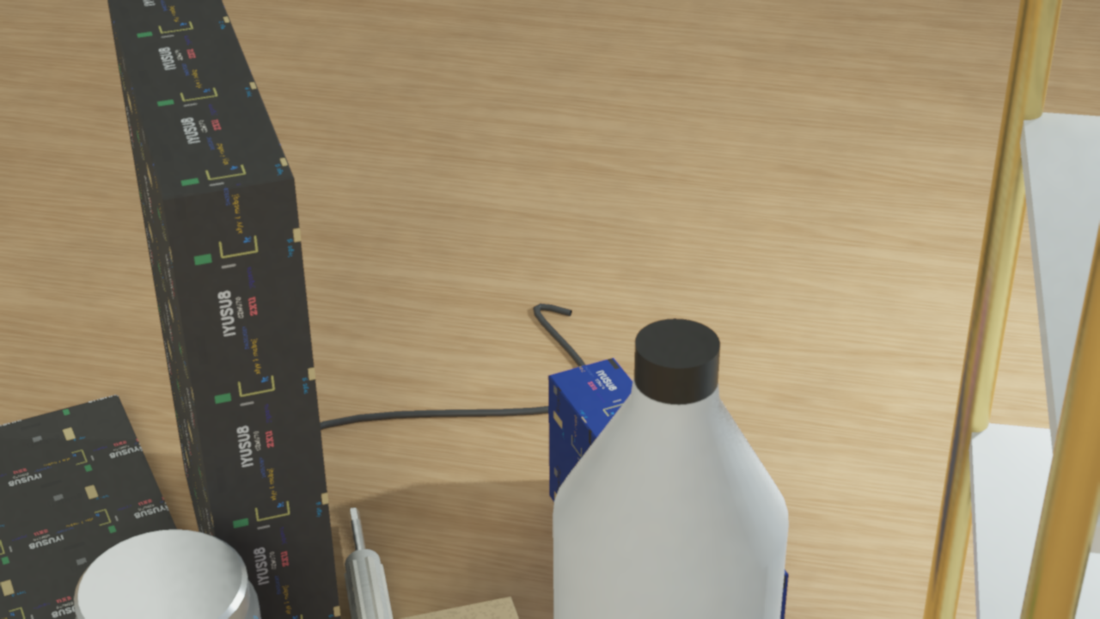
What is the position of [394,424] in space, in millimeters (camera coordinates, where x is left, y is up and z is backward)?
(95, -71, -1073)

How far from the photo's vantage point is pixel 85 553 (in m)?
0.965

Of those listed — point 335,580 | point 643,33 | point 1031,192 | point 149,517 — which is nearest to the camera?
point 1031,192

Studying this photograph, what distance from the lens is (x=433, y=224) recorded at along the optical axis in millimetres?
1264

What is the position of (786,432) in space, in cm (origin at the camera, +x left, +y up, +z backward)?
(-14.4, -7.5, -106.4)

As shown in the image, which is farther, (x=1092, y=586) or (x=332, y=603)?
(x=332, y=603)

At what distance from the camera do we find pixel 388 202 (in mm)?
1290

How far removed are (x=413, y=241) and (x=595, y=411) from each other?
34.7 cm

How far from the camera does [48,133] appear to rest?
4.530 feet

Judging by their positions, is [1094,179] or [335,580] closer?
[1094,179]

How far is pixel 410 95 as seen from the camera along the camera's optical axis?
142.9cm

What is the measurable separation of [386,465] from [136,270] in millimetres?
287

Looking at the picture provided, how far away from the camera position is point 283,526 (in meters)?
0.818

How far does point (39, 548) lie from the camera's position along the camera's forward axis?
96.9 cm

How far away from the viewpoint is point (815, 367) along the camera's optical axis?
111.8cm

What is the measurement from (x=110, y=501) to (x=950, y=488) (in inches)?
18.79

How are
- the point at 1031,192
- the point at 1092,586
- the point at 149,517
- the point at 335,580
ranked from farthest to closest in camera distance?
1. the point at 149,517
2. the point at 335,580
3. the point at 1092,586
4. the point at 1031,192

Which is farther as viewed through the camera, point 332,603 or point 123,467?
point 123,467

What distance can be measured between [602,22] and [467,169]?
27.9 centimetres

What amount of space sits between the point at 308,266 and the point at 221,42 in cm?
40.9

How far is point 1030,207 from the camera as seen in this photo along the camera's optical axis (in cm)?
65.3

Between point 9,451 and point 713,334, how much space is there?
574 millimetres

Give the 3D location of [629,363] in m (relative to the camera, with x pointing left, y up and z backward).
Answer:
(-0.051, -0.035, -1.123)
